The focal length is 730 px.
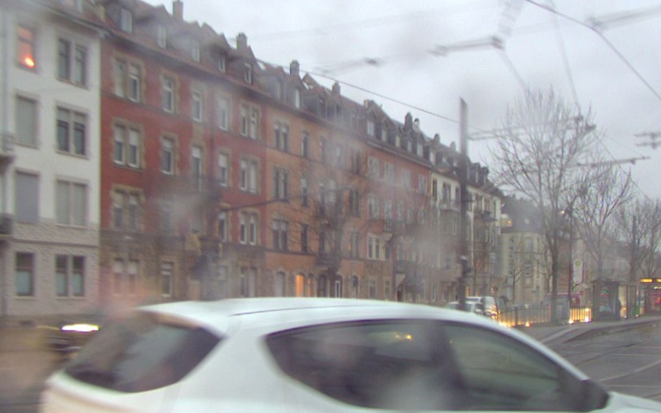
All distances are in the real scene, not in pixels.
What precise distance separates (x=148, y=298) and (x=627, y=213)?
5994cm

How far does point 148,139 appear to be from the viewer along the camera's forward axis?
137 ft

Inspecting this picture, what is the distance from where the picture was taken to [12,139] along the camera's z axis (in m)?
33.6

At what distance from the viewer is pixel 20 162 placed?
1340 inches

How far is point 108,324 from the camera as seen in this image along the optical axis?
8.65 ft

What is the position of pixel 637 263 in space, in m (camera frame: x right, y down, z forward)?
(27.49, 5.15, 68.38)

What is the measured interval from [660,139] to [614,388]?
1932cm

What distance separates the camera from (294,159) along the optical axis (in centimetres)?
5566

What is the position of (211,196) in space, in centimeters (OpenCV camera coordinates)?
(-756, -55, 4568)

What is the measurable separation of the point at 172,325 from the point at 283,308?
1.78 feet

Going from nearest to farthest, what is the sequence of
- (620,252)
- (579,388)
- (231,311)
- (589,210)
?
(231,311), (579,388), (589,210), (620,252)

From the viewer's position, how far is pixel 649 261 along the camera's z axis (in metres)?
68.1

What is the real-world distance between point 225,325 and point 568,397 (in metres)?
2.05

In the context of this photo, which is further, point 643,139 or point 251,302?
point 643,139

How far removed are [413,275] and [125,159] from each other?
2544 centimetres

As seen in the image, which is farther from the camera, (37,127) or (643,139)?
(37,127)

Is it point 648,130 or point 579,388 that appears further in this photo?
point 648,130

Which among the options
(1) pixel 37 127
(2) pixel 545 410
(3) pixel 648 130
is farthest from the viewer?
(1) pixel 37 127

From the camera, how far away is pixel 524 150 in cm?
2521

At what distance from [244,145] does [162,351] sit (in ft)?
158

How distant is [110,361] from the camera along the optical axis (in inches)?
101

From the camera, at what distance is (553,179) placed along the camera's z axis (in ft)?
120

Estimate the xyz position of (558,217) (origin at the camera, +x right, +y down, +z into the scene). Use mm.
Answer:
(11150, 605, 37230)
